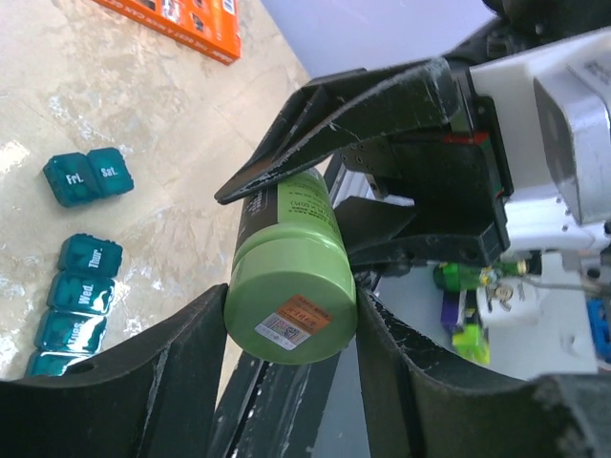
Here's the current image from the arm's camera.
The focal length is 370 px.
The real-world width of the bottle located at (291, 295) is close to 4.5 centimeters.
The bottle located at (291, 295) has a depth from the camera of 12.6 centimeters.
The scene depth at the orange box is 42.8 centimeters.
